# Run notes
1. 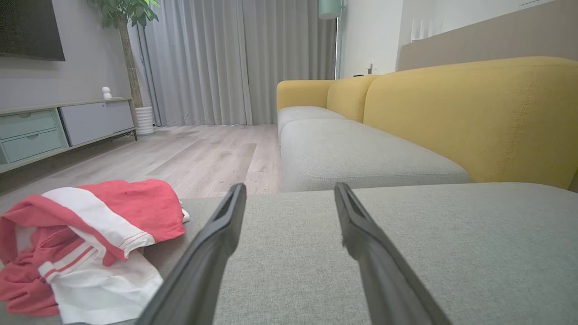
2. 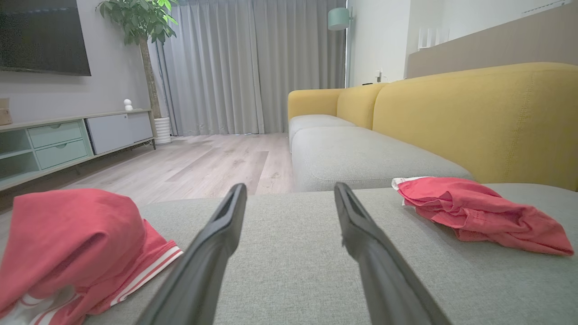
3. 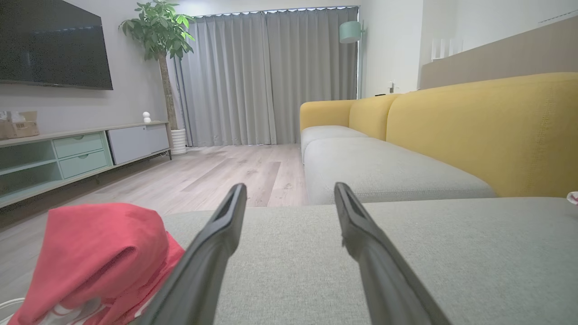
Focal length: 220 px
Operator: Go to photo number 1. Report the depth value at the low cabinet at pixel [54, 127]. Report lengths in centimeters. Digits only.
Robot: 159.4
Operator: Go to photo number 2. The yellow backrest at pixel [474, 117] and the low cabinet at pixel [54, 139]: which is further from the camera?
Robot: low cabinet
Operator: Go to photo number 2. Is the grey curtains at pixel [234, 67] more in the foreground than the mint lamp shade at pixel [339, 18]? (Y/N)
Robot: N
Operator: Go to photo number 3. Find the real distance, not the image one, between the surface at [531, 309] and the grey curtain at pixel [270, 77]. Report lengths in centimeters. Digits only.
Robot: 383.6
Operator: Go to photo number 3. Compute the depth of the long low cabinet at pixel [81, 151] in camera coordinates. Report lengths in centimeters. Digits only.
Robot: 165.9
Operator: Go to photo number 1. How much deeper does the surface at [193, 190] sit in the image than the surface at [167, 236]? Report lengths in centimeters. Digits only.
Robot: 106.5
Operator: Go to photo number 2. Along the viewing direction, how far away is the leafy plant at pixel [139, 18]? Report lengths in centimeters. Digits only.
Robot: 248.0
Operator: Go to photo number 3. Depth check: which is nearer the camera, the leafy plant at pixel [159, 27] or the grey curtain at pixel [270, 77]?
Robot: leafy plant
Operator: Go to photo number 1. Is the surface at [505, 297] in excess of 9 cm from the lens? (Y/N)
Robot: Y
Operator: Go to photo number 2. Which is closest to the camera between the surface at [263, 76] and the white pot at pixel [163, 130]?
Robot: white pot at pixel [163, 130]
